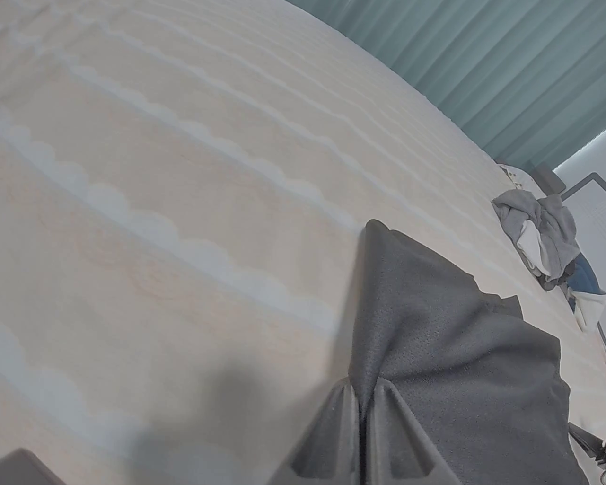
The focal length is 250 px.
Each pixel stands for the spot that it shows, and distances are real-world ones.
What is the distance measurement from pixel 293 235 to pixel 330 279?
3.3 cm

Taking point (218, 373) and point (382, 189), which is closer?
point (218, 373)

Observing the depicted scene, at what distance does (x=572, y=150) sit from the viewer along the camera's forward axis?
975 millimetres

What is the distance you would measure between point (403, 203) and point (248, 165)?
0.147m

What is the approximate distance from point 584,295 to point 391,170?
2.243ft

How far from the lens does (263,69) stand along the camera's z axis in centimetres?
25.6

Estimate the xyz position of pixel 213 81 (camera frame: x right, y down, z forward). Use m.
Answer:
(-0.085, -0.140, 0.197)

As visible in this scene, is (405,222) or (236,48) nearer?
(405,222)

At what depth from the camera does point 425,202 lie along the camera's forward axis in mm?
249

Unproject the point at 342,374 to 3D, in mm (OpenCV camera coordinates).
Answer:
(16, 61, 103)

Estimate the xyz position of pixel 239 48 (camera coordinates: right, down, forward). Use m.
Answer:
(-0.090, -0.238, 0.265)

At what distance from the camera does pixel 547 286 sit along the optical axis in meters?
0.327

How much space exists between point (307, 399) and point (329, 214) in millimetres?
112

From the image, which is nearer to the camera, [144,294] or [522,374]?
[144,294]

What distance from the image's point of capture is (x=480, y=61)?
3.139 feet

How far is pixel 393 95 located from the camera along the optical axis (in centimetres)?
53.3

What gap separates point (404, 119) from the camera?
0.435 m

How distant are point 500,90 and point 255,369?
174.5 centimetres

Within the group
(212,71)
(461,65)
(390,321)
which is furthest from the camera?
(461,65)

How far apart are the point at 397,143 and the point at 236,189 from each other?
267 millimetres

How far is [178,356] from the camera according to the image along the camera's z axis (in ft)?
0.274

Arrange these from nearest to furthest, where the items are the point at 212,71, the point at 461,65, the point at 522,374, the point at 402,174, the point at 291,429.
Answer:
the point at 291,429 → the point at 522,374 → the point at 212,71 → the point at 402,174 → the point at 461,65

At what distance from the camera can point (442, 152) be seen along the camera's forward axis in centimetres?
44.0
